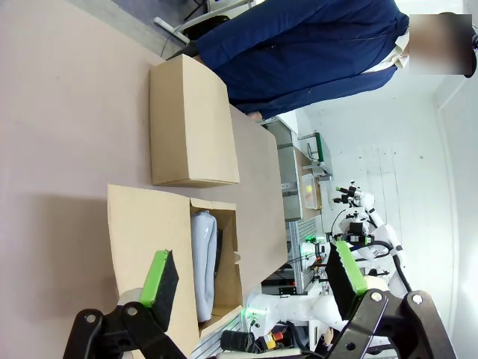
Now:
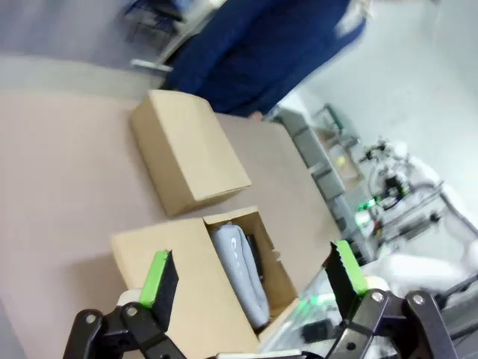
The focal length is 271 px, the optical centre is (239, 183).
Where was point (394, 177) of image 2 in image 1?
[360, 224]
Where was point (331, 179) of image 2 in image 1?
[293, 203]
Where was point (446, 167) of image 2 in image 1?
[401, 232]
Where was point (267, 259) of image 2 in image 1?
[225, 259]
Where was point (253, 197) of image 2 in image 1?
[230, 193]
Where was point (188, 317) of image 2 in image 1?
hidden
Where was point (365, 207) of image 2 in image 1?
[313, 241]
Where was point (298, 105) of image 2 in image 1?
[292, 121]
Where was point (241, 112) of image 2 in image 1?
[244, 108]
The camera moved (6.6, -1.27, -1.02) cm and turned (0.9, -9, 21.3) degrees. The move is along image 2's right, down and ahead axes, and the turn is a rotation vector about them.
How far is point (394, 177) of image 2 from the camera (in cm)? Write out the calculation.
Same point in image 1: (360, 224)
Lens distortion: too large to triangulate
Depth ≈ 89.2 cm
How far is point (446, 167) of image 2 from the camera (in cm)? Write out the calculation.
Same point in image 1: (401, 232)
Lens distortion: too large to triangulate
Depth ≈ 270.6 cm
